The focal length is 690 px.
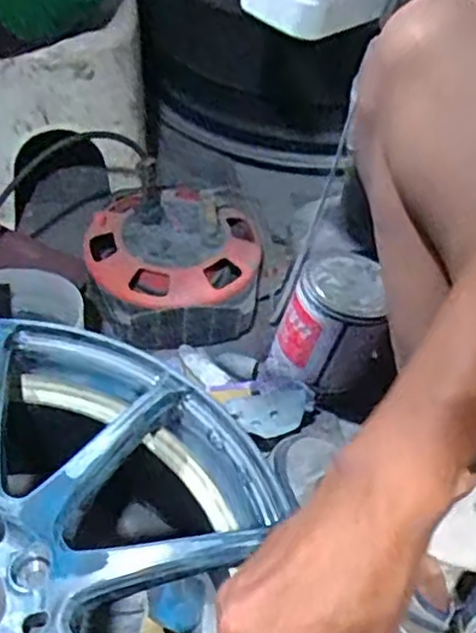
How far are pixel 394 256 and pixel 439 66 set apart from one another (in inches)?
4.73

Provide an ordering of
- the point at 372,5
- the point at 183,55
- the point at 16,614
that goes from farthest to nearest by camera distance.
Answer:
the point at 183,55, the point at 372,5, the point at 16,614

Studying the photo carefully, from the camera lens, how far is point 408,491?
1.004 ft

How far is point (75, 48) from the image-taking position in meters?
0.793

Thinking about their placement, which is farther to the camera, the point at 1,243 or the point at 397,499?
the point at 1,243

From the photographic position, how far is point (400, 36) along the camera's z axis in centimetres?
50.6

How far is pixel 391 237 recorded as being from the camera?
1.744 feet

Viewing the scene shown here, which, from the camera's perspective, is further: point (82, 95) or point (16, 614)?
point (82, 95)

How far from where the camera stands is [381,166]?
1.715 ft

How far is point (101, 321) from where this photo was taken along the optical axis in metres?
0.816

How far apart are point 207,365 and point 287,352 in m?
0.089

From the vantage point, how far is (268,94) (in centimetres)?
105.0

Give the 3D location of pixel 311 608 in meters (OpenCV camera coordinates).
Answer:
(0.033, 0.128, 0.291)

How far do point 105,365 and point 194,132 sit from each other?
0.626 meters

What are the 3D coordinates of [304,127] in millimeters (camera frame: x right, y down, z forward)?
(90, -259, 1075)

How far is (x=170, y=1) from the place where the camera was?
1.025 m

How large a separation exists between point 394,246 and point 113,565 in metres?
0.300

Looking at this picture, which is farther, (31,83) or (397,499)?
(31,83)

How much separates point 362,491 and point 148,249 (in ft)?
1.731

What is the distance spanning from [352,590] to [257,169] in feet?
2.719

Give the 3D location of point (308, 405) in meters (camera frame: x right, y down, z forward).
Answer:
(0.077, 0.101, 0.772)

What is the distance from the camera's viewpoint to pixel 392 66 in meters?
0.503

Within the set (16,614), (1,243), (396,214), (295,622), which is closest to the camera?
(295,622)
